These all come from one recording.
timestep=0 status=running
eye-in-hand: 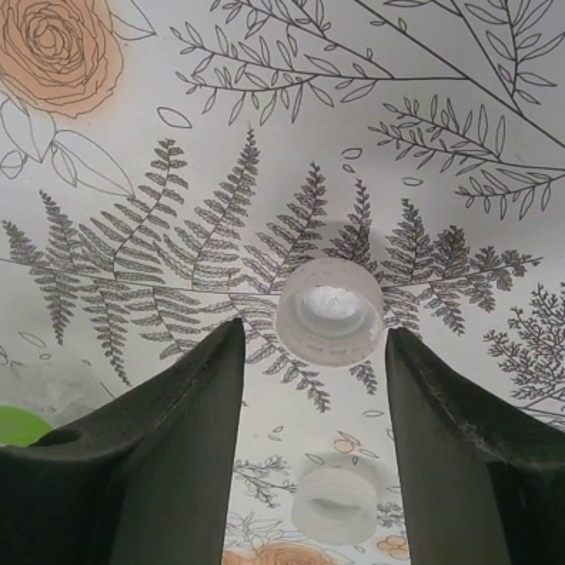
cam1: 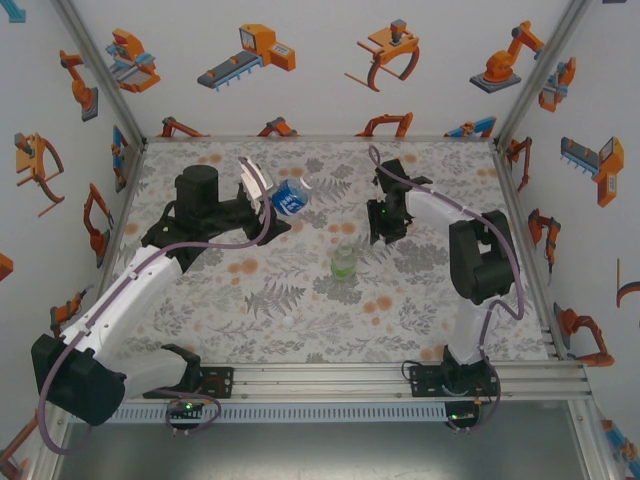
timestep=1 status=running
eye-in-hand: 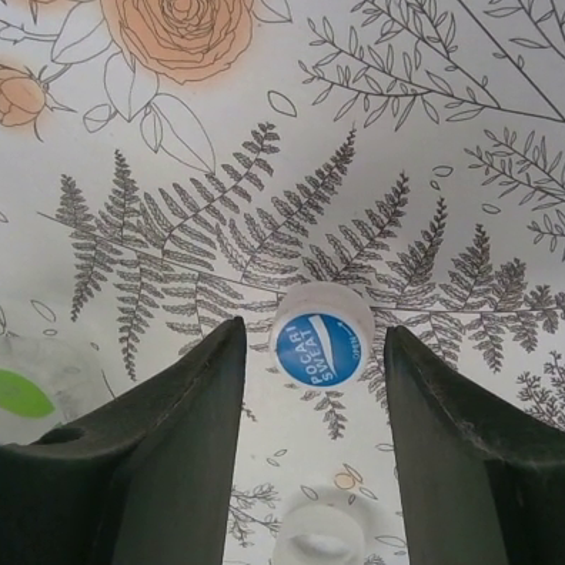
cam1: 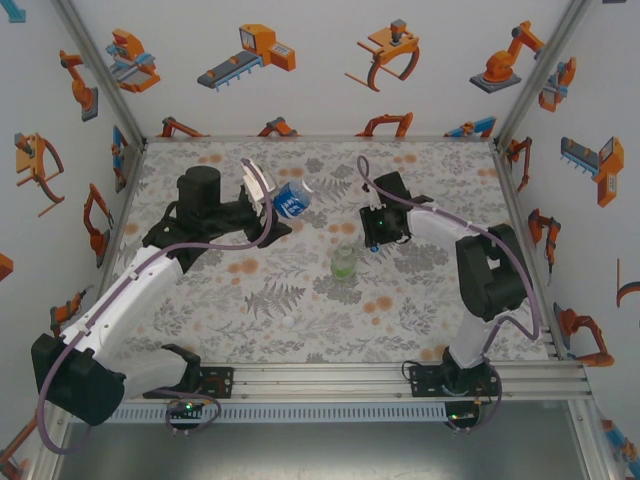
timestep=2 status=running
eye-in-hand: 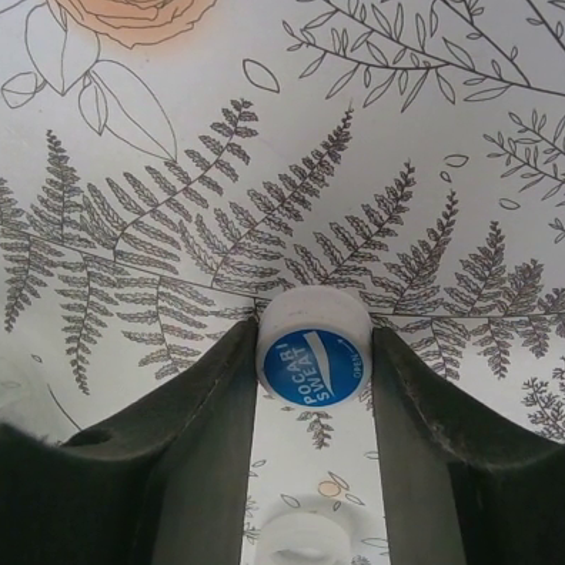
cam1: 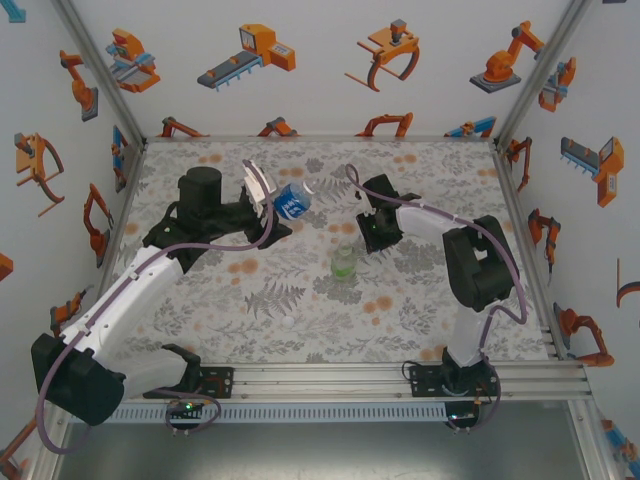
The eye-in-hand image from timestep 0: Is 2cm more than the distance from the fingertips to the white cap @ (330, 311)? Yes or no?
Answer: Yes.
